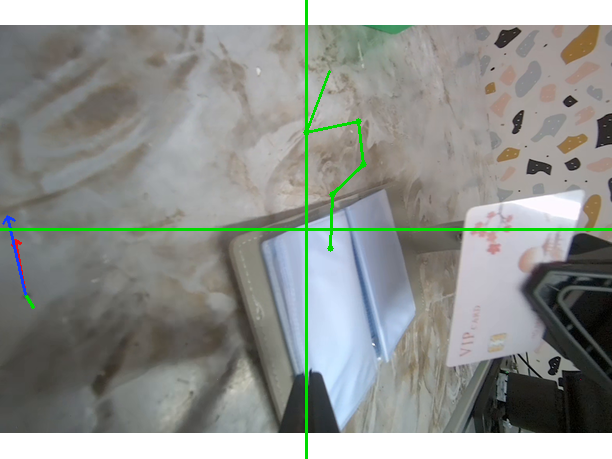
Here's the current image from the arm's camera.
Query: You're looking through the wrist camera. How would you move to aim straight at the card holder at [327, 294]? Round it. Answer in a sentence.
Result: To line the gripper up with the card holder at [327, 294], it should move 1 centimetre right and 1 centimetre up.
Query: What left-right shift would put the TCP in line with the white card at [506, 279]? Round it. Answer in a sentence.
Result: With respect to the gripper tips, the lateral displacement of the white card at [506, 279] is 10 centimetres right.
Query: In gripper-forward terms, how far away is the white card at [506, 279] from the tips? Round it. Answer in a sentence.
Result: Measured along the approach axis, the fingertips are short of the white card at [506, 279] by 4 centimetres.
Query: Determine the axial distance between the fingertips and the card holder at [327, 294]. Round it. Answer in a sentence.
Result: The remaining forward travel before the fingers are even with the card holder at [327, 294] is 5 centimetres.
